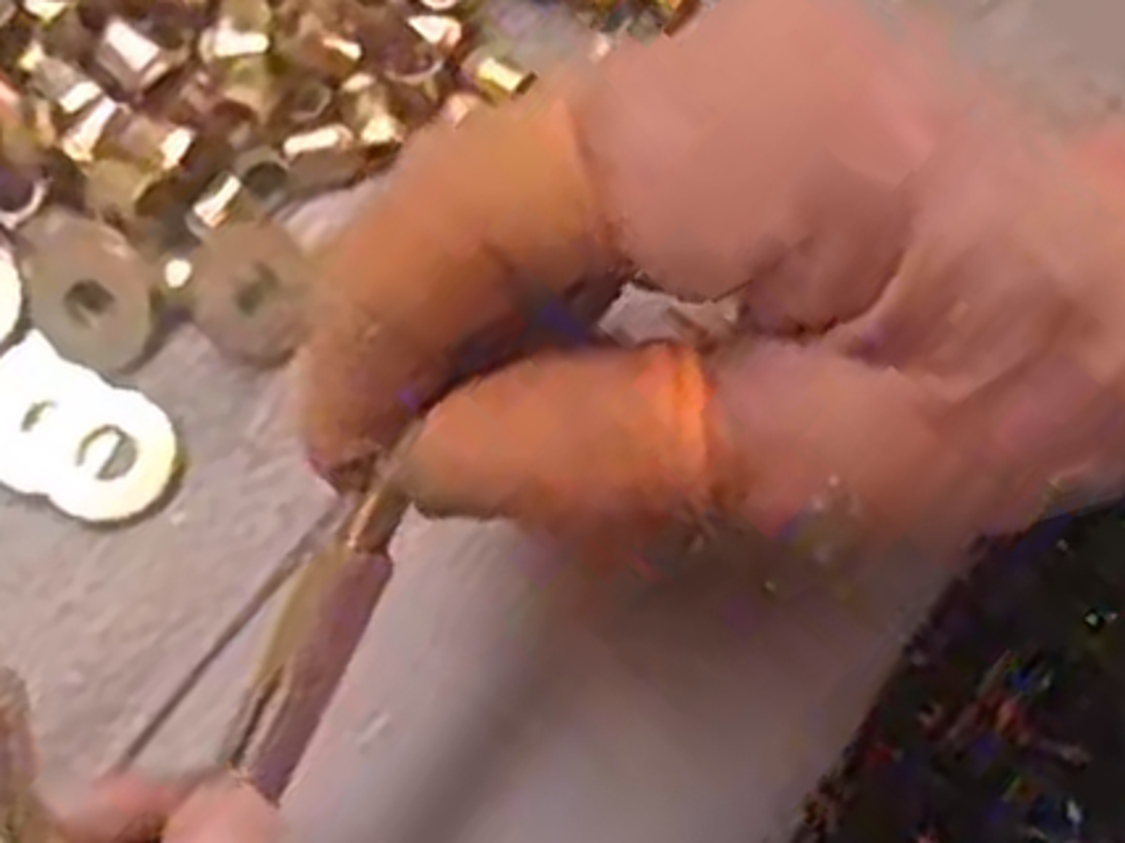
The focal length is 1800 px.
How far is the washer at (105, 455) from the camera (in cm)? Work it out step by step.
Opposite edges: (101, 382), (101, 530)
Actual size ≈ 2.3 cm
Apparent size = 530 − 382 = 148 px
Distance from the camera = focal length × actual size / apparent size = 1800 × 2.3 / 148 = 28.0 cm
